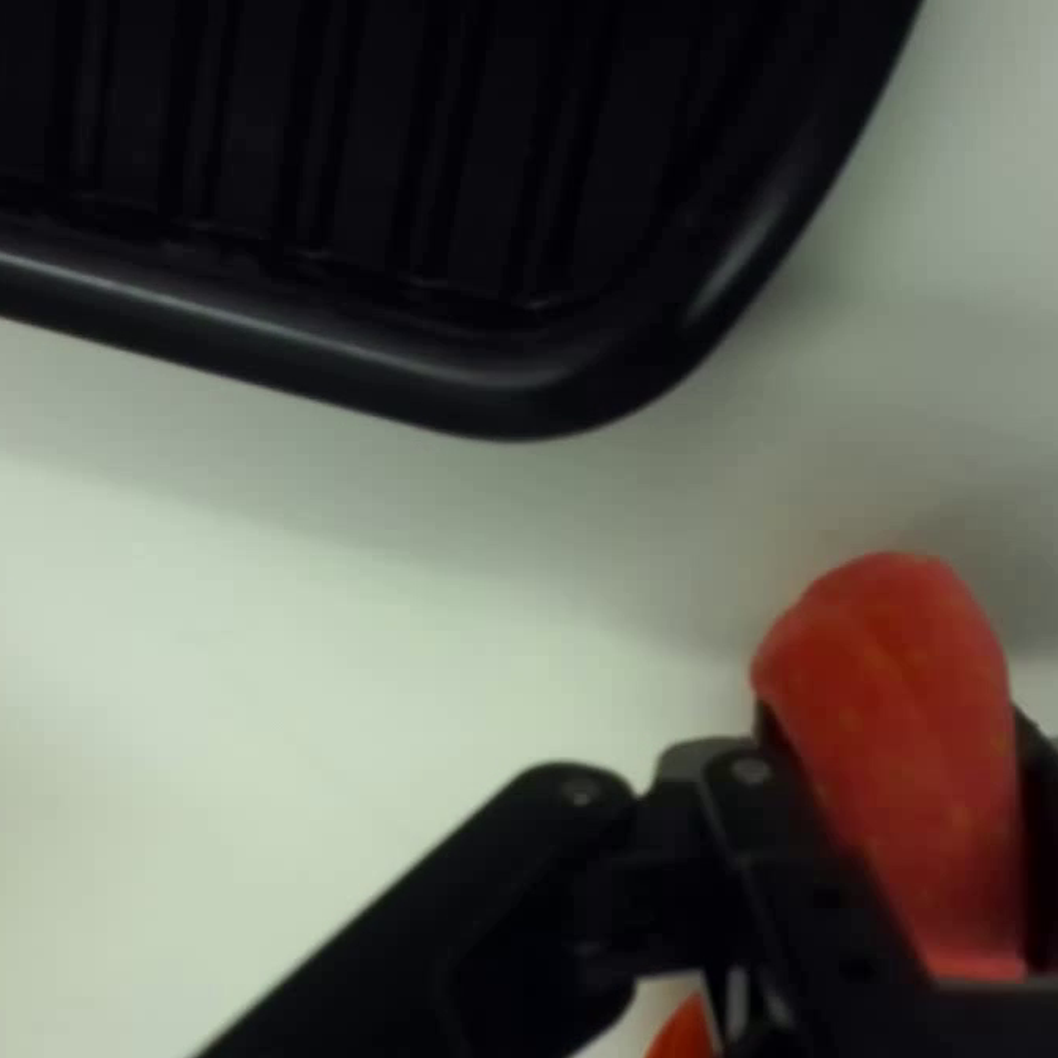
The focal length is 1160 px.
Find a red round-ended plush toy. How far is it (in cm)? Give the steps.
Pixel: (888, 653)
Opposite edges: (826, 574), (1027, 940)
Apparent span = sqrt((1027 - 826)**2 + (940 - 574)**2) = 418 px
Real span ~ 5.4 cm
Depth = focal length * real span / apparent span = 1160 * 5.4 / 418 = 15.0 cm
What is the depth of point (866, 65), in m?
0.139
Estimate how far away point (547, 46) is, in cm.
16.0
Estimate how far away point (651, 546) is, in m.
0.181
